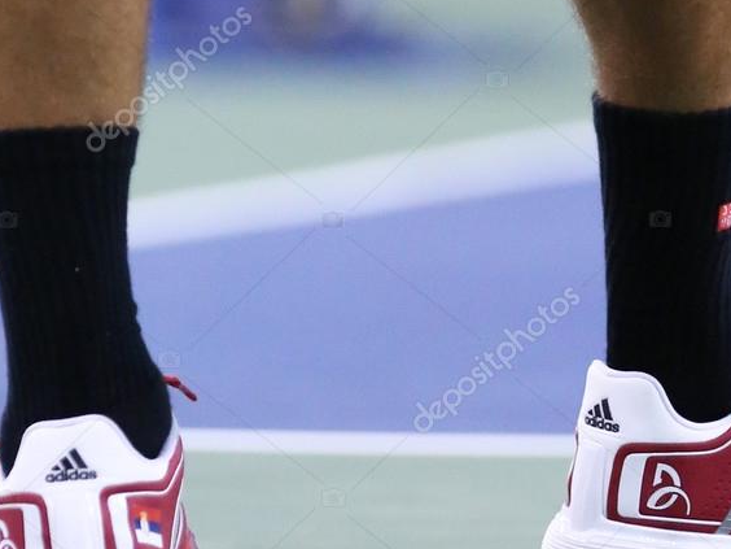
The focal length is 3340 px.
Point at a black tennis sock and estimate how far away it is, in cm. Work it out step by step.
Position in the image: (65, 283)
Opposite edges: (36, 130), (143, 453)
Span in the image = sqrt((143 - 36)^2 + (453 - 130)^2) = 340 px
Real span: about 16.5 cm
Distance = focal length * real span / span in the image = 3340 * 16.5 / 340 = 162.1 cm
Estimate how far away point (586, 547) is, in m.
1.736
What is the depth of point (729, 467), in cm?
175.8
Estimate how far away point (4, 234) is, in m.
1.622
